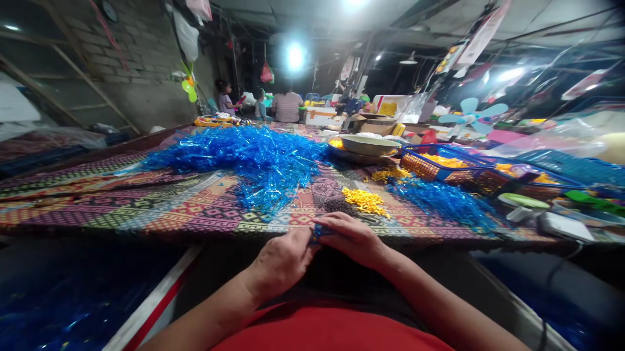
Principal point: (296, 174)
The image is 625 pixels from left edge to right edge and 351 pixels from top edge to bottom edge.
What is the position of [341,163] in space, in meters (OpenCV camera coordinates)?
(0.209, -0.068, 0.713)

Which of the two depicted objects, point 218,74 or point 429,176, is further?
point 218,74

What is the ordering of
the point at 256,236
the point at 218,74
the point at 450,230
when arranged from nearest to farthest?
1. the point at 256,236
2. the point at 450,230
3. the point at 218,74

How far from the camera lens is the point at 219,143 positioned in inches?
23.31

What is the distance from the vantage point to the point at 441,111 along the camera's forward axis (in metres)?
2.75

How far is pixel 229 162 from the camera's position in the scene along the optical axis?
2.032 feet

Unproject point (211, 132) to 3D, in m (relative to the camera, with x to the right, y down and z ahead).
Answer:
(-0.338, -0.224, 0.615)

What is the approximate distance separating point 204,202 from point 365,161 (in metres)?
0.71

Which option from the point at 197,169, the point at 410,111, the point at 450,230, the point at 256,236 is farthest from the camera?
the point at 410,111

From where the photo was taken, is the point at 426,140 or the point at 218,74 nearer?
the point at 426,140

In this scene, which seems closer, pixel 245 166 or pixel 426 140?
pixel 245 166

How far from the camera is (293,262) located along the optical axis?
201mm

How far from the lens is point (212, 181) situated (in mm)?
520

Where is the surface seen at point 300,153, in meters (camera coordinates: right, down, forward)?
(0.018, -0.132, 0.702)

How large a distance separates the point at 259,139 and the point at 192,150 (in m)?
0.26

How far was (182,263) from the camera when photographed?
38.2cm

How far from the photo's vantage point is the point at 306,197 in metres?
0.48

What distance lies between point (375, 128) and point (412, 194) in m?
0.94

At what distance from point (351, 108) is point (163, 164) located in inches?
46.30

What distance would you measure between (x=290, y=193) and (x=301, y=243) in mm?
276

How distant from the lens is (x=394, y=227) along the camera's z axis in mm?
402

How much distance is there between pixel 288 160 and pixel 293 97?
76.42 inches

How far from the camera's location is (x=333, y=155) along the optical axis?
76.4 centimetres
